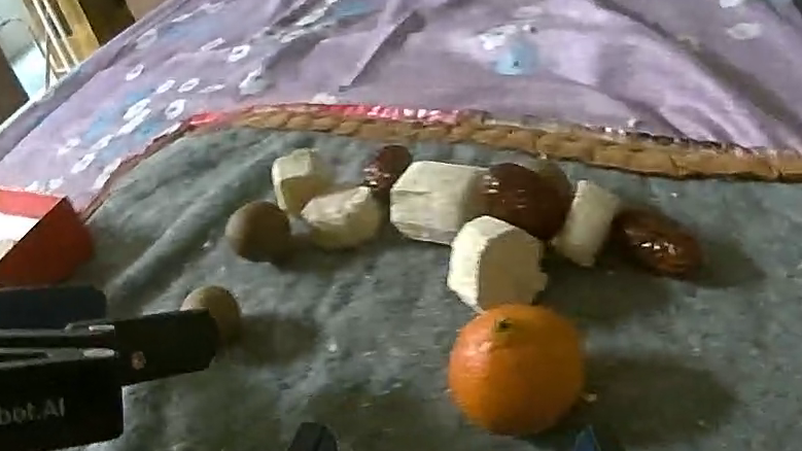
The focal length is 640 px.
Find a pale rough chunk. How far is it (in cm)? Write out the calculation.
Position in the image: (493, 257)
Edges: (449, 268), (542, 254)
Apparent size = sqrt((542 - 449)^2 + (268 - 254)^2) = 94 px
Physical size ≈ 2.8 cm
Distance from the camera = focal length * physical size / apparent size = 640 * 2.8 / 94 = 19.1 cm
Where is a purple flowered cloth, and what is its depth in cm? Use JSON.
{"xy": [636, 25], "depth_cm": 27.8}
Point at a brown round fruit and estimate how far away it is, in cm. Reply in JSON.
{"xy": [259, 230], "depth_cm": 22.8}
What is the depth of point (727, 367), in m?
0.163
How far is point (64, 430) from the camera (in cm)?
11.0
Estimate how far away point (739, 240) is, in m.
0.191
